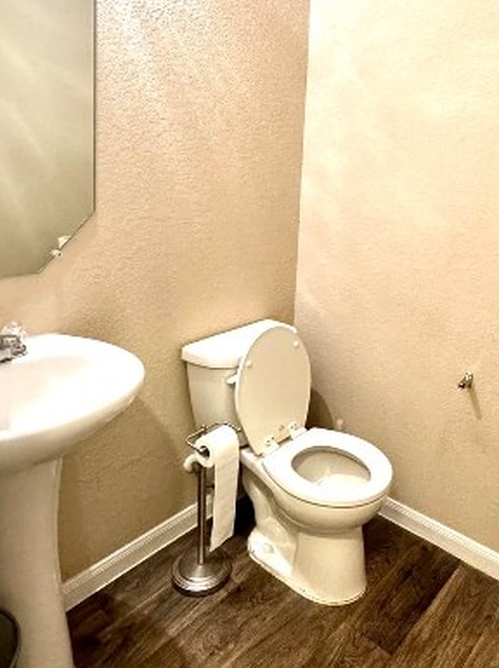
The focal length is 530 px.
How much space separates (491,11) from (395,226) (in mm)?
723

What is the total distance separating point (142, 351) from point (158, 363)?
0.08 meters

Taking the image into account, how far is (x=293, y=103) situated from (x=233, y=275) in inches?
26.3

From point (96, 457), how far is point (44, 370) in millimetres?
414

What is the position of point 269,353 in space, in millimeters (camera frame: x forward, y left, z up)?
(1821, -80, -45)

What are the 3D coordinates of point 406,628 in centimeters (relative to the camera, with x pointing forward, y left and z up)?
(167, -48, -84)

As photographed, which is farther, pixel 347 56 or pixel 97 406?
pixel 347 56

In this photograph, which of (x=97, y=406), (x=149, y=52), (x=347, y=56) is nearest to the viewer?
(x=97, y=406)

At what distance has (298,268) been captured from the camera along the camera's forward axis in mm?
2099

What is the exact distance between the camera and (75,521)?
1736 mm

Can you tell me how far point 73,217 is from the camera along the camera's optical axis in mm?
1442

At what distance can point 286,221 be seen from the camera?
6.53 feet

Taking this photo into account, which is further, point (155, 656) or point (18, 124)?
point (155, 656)

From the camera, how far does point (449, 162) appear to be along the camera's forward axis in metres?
1.54

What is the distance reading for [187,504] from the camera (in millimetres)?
2043

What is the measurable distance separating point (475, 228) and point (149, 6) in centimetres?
115

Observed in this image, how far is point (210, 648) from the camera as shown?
166 cm

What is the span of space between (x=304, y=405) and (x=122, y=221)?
2.98 feet

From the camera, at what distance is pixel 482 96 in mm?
1419

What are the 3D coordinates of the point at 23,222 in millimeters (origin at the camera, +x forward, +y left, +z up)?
(1381, 544, 290)

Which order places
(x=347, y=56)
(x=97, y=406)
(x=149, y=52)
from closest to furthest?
(x=97, y=406) → (x=149, y=52) → (x=347, y=56)

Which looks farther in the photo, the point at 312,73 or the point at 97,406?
the point at 312,73

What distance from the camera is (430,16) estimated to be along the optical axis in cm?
146
